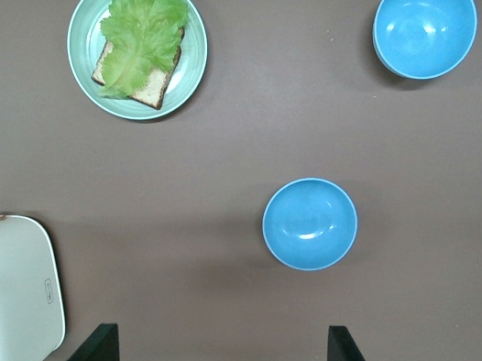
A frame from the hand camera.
How much farther forward along the gripper's pointing direction is the toaster than the fingertips? Tell me briefly.
Answer:
Around 0.270 m to go.
how far sideways is the toaster from the tool tip
Answer in a sentence.
Answer:
I'd say 0.291 m to the left.
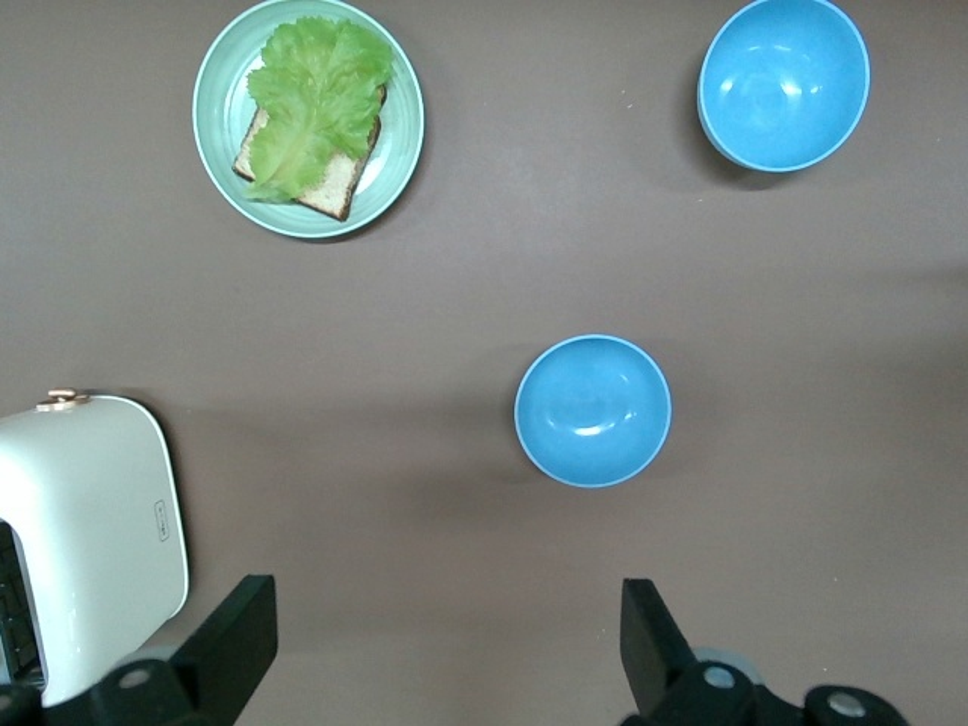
How much farther forward along the gripper's pointing direction is the toaster than the fingertips? Tell me briefly.
Answer:
Around 0.270 m to go.
how far sideways is the toaster from the tool tip
Answer in a sentence.
Answer:
I'd say 0.291 m to the left.
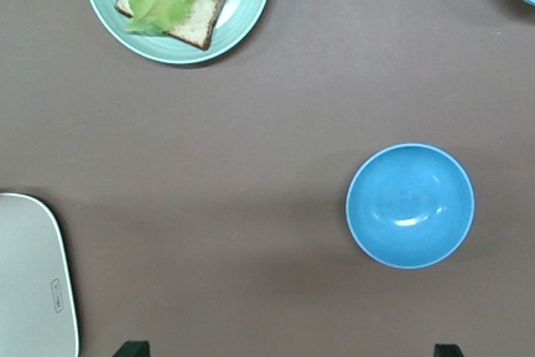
How much farther forward along the gripper's pointing direction is the toaster than the fingertips? Tell me briefly.
Answer:
Around 0.270 m to go.
how far sideways is the toaster from the tool tip
Answer in a sentence.
Answer:
I'd say 0.291 m to the left.
